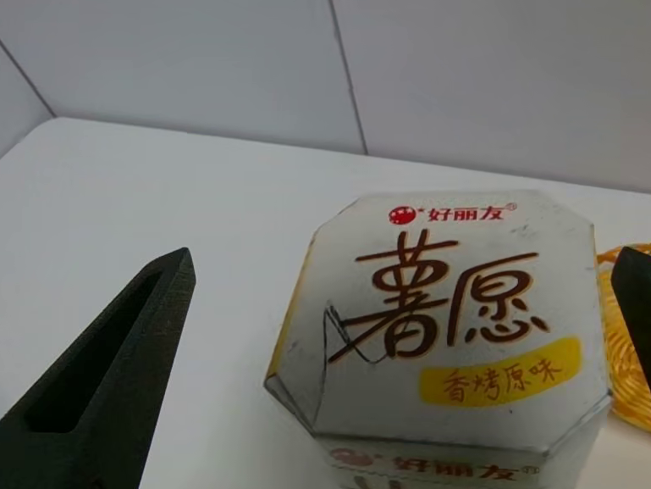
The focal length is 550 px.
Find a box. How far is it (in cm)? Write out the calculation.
Pixel: (438, 369)
Edge pixels: (269, 390), (608, 384)
Apparent span = √((608 - 269)² + (390 - 384)²) = 339 px
Actual span ≈ 5.8 cm
Distance = focal length · actual span / apparent span = 550 · 5.8 / 339 = 9.4 cm
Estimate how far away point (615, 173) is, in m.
0.38
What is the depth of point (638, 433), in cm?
28.9
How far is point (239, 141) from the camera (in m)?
0.52
